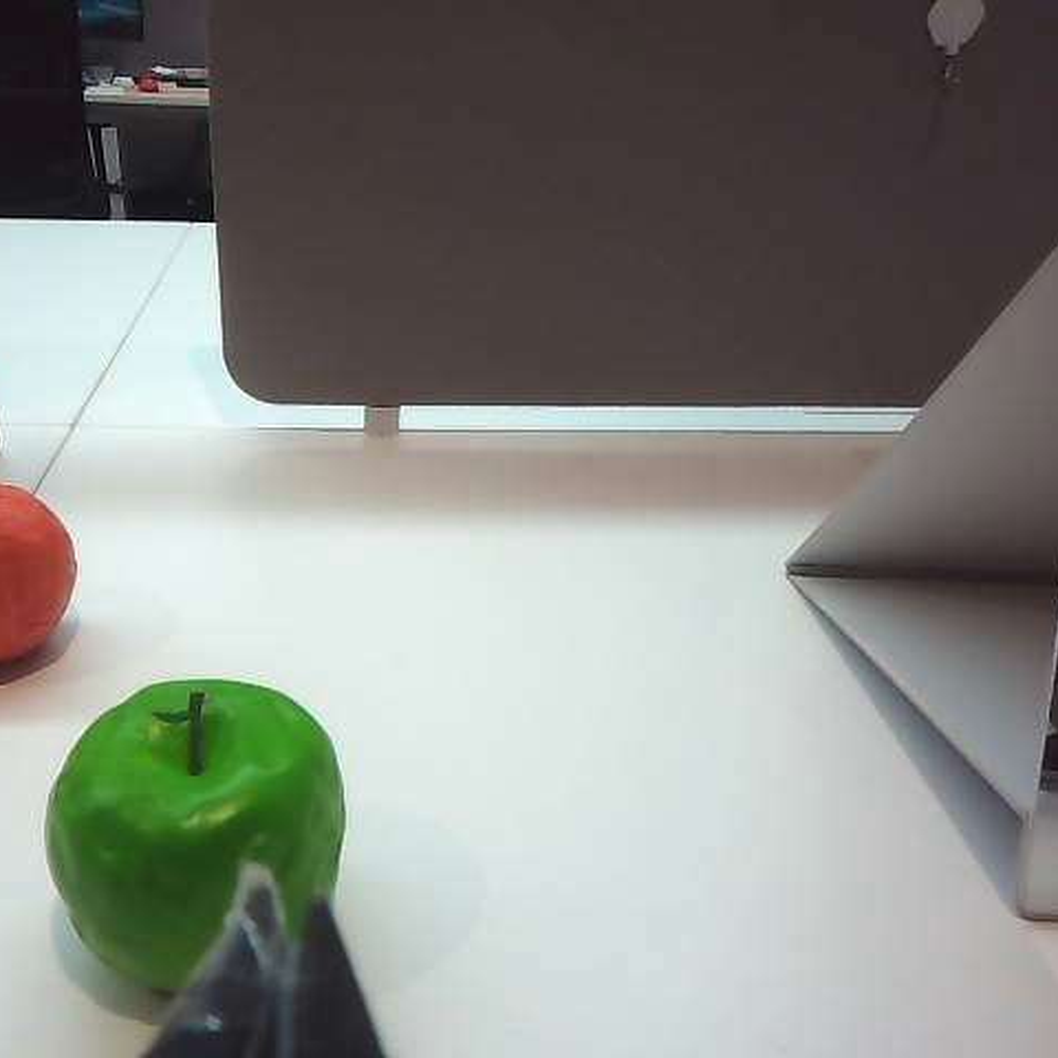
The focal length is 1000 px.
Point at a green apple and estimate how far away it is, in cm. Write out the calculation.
Location: (192, 829)
Opposite edges: (62, 899), (330, 736)
Size in pixels = sqrt((330 - 62)**2 + (899 - 736)**2) = 314 px
Physical size ~ 7.9 cm
Distance from the camera = focal length * physical size / size in pixels = 1000 * 7.9 / 314 = 25.2 cm
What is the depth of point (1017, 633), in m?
0.44
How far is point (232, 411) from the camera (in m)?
0.69
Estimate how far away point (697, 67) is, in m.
0.56
